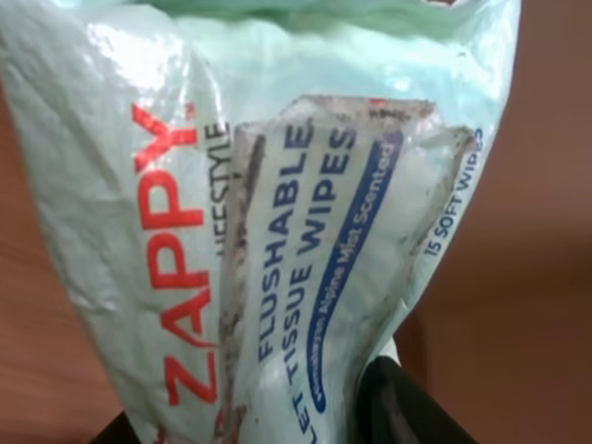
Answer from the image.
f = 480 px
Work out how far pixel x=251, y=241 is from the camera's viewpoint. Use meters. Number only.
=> 0.067
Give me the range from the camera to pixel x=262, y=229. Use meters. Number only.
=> 0.067
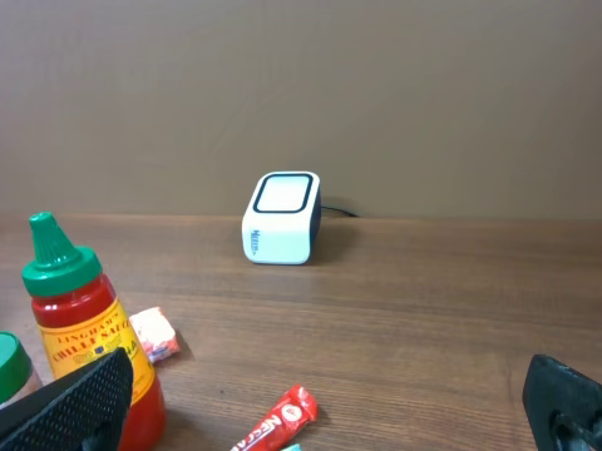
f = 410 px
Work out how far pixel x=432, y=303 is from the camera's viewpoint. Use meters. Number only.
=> 0.421
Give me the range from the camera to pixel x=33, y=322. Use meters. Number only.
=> 0.469
